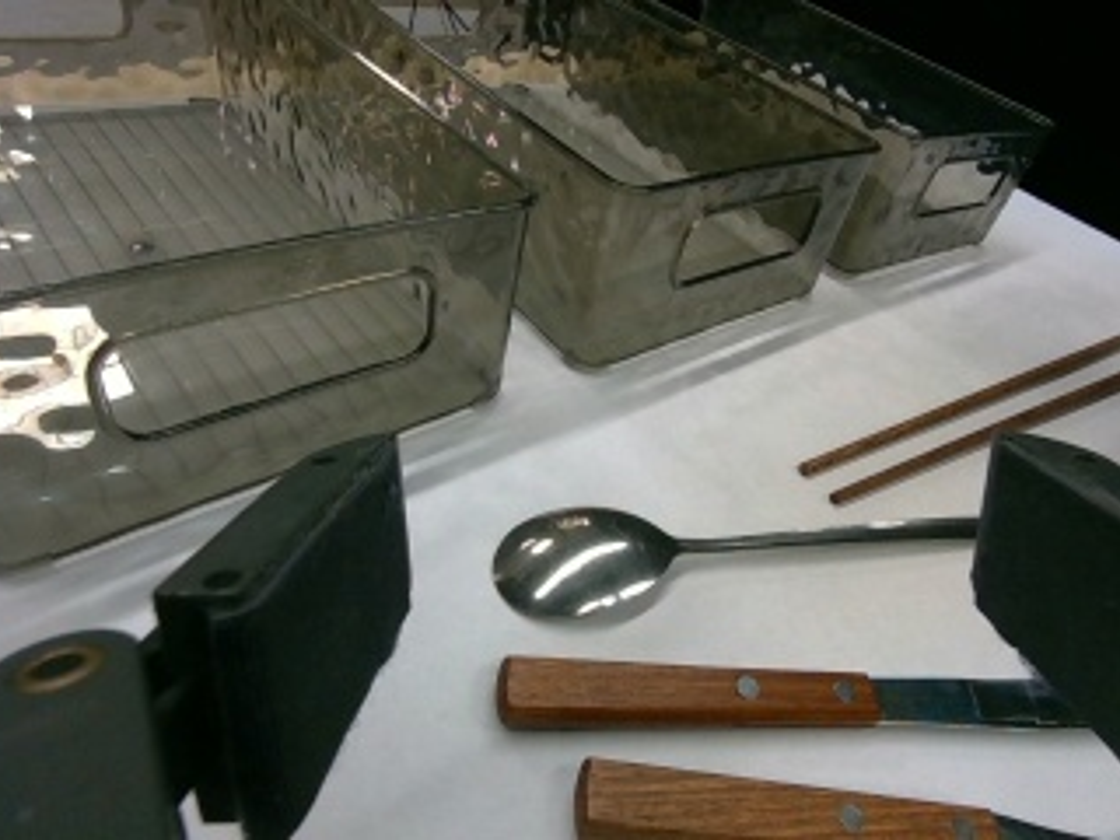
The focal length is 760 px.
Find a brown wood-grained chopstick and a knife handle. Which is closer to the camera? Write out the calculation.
Brown wood-grained chopstick: pixel (1111, 344), depth ≈ 40.4 cm
Knife handle: pixel (558, 691), depth ≈ 17.9 cm
Compare the depths: 17.9 < 40.4
Closer: knife handle
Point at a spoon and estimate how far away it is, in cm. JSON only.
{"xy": [586, 558], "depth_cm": 22.1}
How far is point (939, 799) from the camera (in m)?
0.189
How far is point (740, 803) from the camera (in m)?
0.167
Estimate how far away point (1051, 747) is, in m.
0.208
